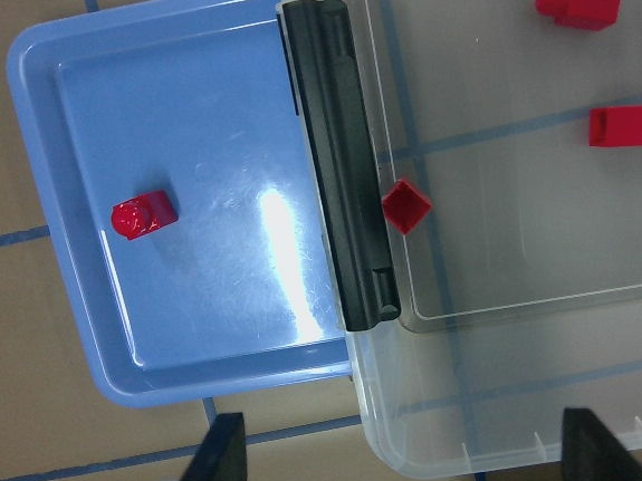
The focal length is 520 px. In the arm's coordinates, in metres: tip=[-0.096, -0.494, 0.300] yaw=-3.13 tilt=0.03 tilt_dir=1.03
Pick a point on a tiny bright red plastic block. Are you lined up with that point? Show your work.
Tiny bright red plastic block: pixel (405, 204)
Spot straight below the gripper: (388, 305)
Error right in the picture ≈ 0.018 m
Error up in the picture ≈ 0.046 m
Picture right, in the arm's axes = (cos(yaw), sin(yaw)) = (cos(-3.13), sin(-3.13)) = (-1.000, -0.012)
Picture up, in the arm's axes = (-sin(yaw), cos(yaw)) = (0.012, -1.000)
Move = error right × picture right + error up × picture up = 0.018 × (-1.000, -0.012) + 0.046 × (0.012, -1.000) = (-0.017, -0.046) m
Target = tip + move = (-0.096, -0.494) + (-0.017, -0.046) = (-0.113, -0.540) m
Distance to move = √((-0.017)² + (-0.046)²) = 0.049 m
Lined up (within 0.02 m)? 0.049 ≥ 0.02, so no
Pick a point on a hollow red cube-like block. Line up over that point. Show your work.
Hollow red cube-like block: pixel (584, 1)
Spot straight below the gripper: (388, 305)
Error right in the picture ≈ 0.153 m
Error up in the picture ≈ 0.194 m
Picture right, in the arm's axes = (cos(yaw), sin(yaw)) = (cos(-3.13), sin(-3.13)) = (-1.000, -0.012)
Picture up, in the arm's axes = (-sin(yaw), cos(yaw)) = (0.012, -1.000)
Move = error right × picture right + error up × picture up = 0.153 × (-1.000, -0.012) + 0.194 × (0.012, -1.000) = (-0.151, -0.196) m
Target = tip + move = (-0.096, -0.494) + (-0.151, -0.196) = (-0.247, -0.690) m
Distance to move = √((-0.151)² + (-0.196)²) = 0.247 m
Lined up before moving (within 0.02 m)? 0.247 ≥ 0.02, so no
